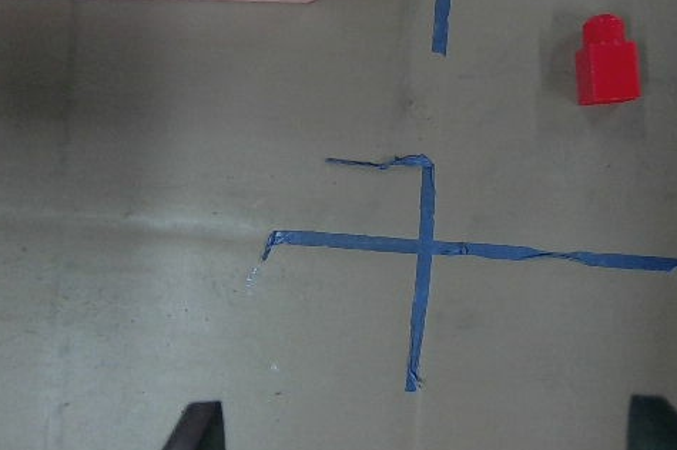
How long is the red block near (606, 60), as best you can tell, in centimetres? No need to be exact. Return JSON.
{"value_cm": 6}
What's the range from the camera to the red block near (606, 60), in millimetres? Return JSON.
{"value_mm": 429}
